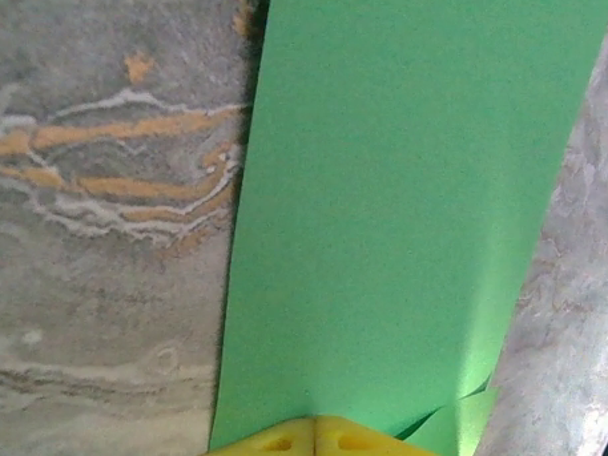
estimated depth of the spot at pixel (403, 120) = 0.086 metres
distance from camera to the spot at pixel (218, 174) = 0.063 metres
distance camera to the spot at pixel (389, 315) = 0.100 metres
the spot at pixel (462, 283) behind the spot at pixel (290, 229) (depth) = 0.046 metres
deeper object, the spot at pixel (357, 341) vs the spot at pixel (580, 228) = the spot at pixel (580, 228)
